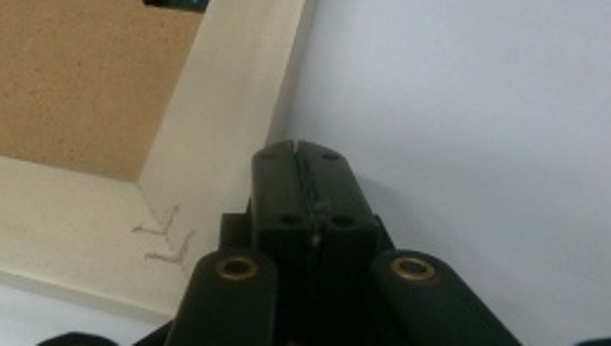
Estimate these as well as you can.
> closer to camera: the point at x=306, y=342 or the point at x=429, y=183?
the point at x=306, y=342
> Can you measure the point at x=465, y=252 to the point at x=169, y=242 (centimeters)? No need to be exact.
about 6 centimeters
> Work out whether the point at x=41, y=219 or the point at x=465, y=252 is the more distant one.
the point at x=465, y=252
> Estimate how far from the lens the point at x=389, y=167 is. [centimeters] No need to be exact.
about 12 centimeters
